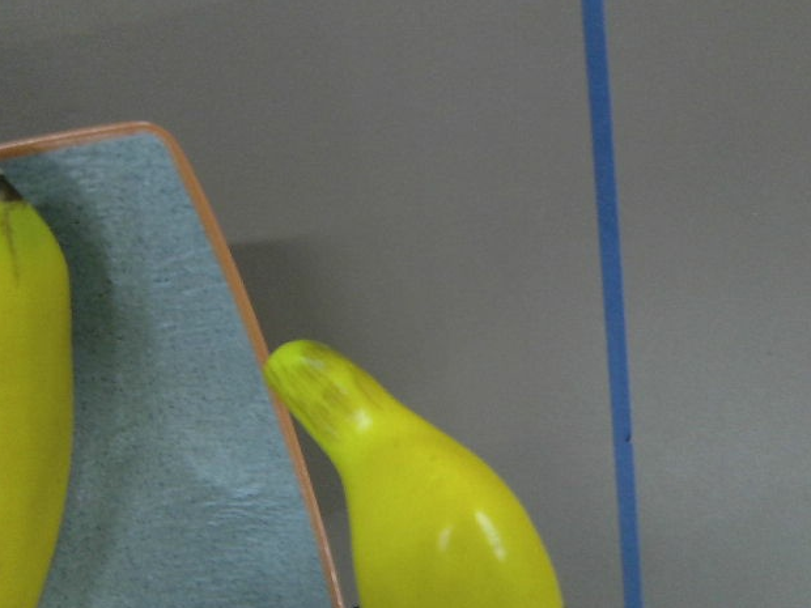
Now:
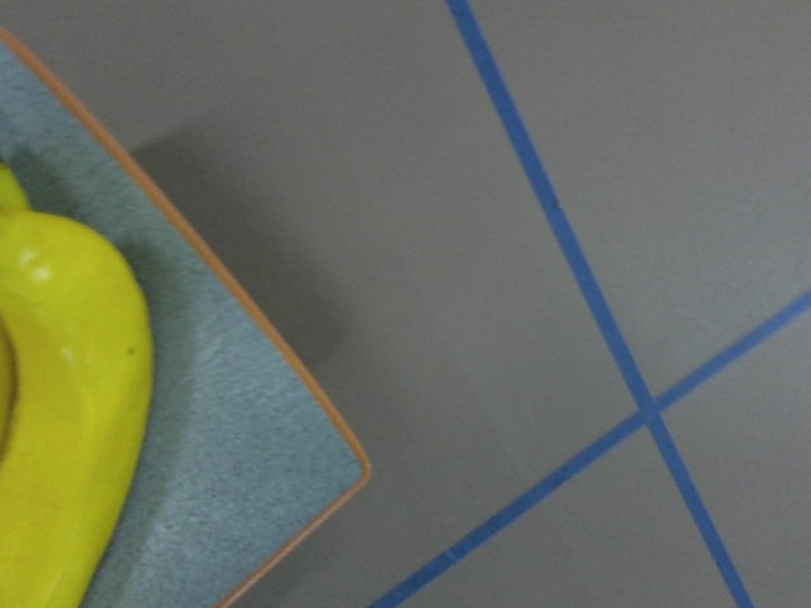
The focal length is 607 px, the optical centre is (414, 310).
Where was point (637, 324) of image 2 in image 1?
[657, 584]
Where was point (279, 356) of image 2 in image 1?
[305, 530]
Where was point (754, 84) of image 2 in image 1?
out of view
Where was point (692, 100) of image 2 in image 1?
[803, 391]
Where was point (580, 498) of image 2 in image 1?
out of view
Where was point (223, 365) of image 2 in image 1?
[245, 511]
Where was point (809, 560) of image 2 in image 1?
out of view
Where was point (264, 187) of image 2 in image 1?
[358, 322]
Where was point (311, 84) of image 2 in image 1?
[447, 243]
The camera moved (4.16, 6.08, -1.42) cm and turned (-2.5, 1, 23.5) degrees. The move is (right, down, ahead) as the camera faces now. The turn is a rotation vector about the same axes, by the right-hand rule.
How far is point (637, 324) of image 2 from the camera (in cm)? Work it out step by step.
In image 1: (657, 584)
Lens distortion: small
With the camera's turn undone = (657, 584) rotated by (2.5, -1, -23.5) degrees = (723, 438)
Parallax in y = 438 - 324 = 114 px
Pixels from centre = 438 - 310 = 128 px
Depth = (focal length × move down - pixels from centre × move ahead) / parallax = (607 × 6.08 - 128 × (-1.42)) / 114 = (3690.56 - (-181.76)) / 114 = 3872.32 / 114 = 34.0 cm
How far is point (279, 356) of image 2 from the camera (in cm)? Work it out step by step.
In image 1: (305, 530)
Lens distortion: small
With the camera's turn undone = (305, 530) rotated by (2.5, -1, -23.5) degrees = (386, 528)
Parallax in y = 528 - 356 = 172 px
Pixels from centre = 528 - 310 = 218 px
Depth = (focal length × move down - pixels from centre × move ahead) / parallax = (607 × 6.08 - 218 × (-1.42)) / 172 = (3690.56 - (-309.56)) / 172 = 4000.12 / 172 = 23.3 cm
